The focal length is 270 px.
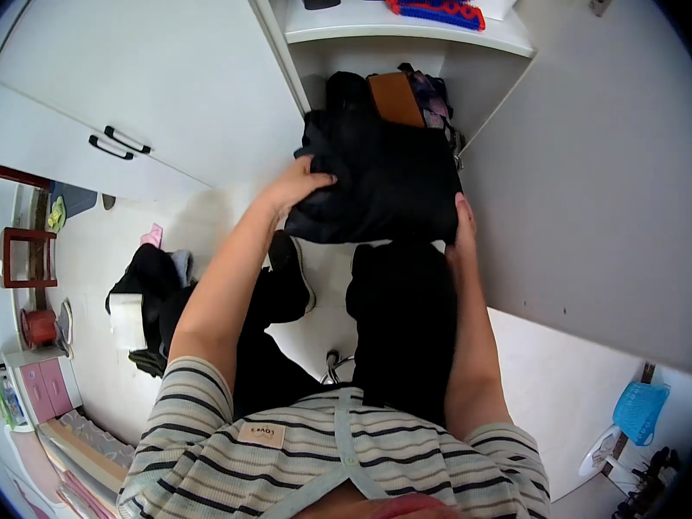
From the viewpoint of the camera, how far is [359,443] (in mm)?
207

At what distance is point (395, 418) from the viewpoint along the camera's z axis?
23.7 centimetres

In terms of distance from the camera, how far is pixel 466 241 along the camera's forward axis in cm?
40.4

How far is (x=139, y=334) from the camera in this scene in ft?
1.295

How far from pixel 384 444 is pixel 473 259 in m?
0.314

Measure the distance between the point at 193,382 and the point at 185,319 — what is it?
0.292 feet

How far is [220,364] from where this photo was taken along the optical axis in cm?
27.1

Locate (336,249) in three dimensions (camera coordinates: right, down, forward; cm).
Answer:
(-4.0, -4.2, 116.7)

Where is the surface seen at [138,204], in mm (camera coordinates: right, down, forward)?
(-821, -216, 797)

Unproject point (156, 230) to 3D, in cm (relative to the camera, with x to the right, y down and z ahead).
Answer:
(-70.2, -10.6, 79.7)

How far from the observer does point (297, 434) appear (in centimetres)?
21.1

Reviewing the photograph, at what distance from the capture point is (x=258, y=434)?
195 mm

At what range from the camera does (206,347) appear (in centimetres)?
26.4

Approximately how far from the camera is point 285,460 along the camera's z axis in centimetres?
17.7

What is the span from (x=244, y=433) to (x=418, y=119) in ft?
2.290

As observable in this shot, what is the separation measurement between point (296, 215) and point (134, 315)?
0.388 m
